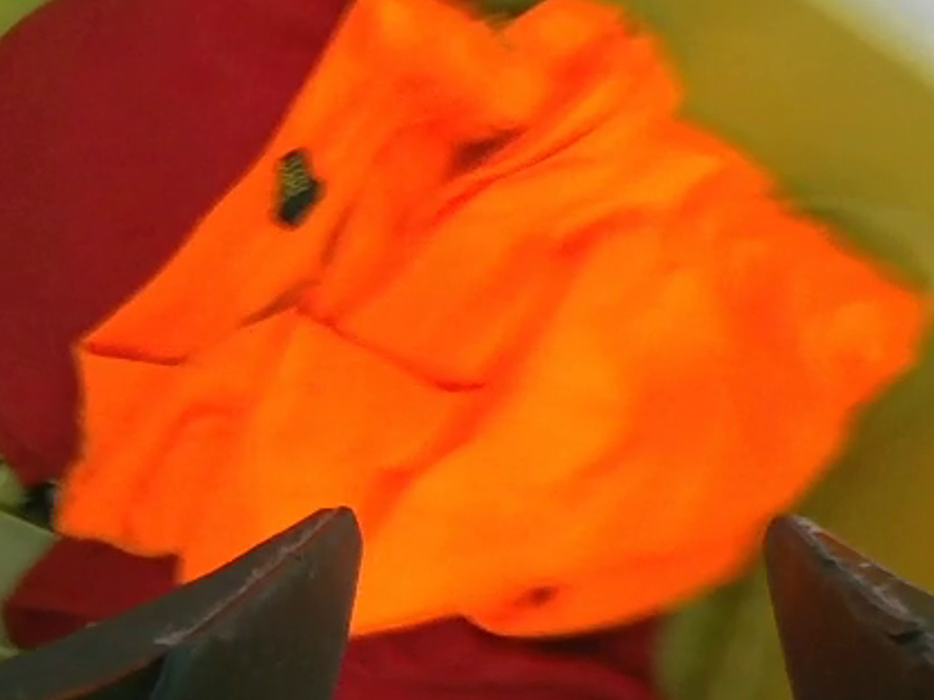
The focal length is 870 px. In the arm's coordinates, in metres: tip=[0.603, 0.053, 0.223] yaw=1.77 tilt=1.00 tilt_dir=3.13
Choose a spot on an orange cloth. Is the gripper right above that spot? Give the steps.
Orange cloth: pixel (549, 339)
Where the gripper would land: (448, 527)
Error right in the picture ≈ 0.025 m
Error up in the picture ≈ 0.055 m
Picture right, in the arm's axes = (cos(yaw), sin(yaw)) = (cos(1.77), sin(1.77)) = (-0.198, 0.980)
Picture up, in the arm's axes = (-sin(yaw), cos(yaw)) = (-0.980, -0.198)
Move = error right * picture right + error up * picture up = 0.025 * (-0.198, 0.980) + 0.055 * (-0.980, -0.198) = (-0.059, 0.014) m
Target = tip + move = (0.603, 0.053) + (-0.059, 0.014) = (0.544, 0.067) m
Distance to move = sqrt((-0.059)^2 + 0.014^2) = 0.061 m
Lined up (within 0.02 m)? 0.061 >= 0.02, so no
